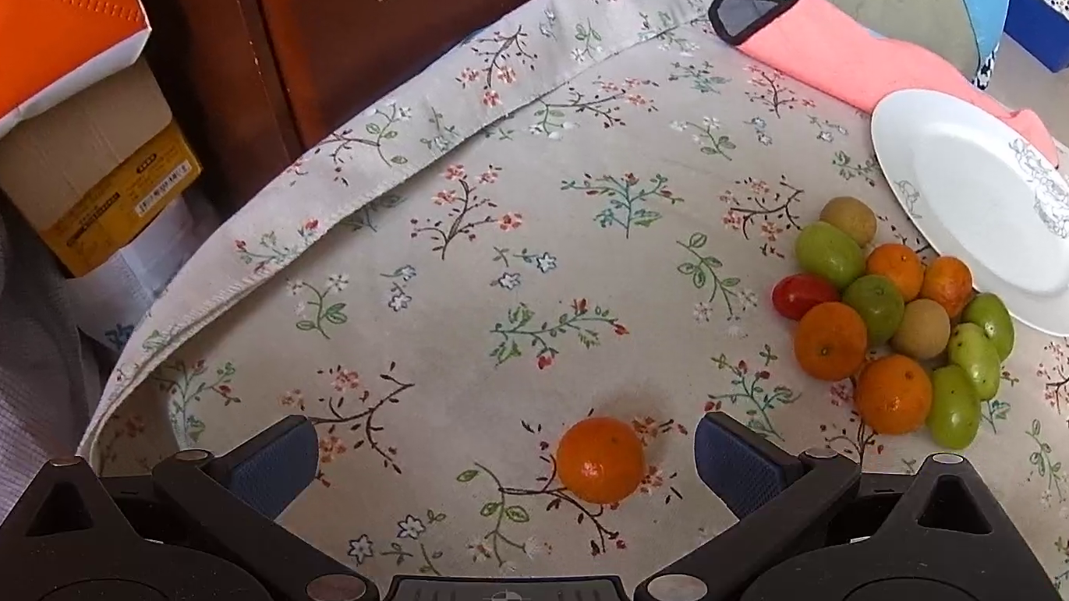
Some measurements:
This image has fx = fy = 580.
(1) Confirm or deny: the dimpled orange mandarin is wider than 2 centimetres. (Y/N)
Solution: Y.
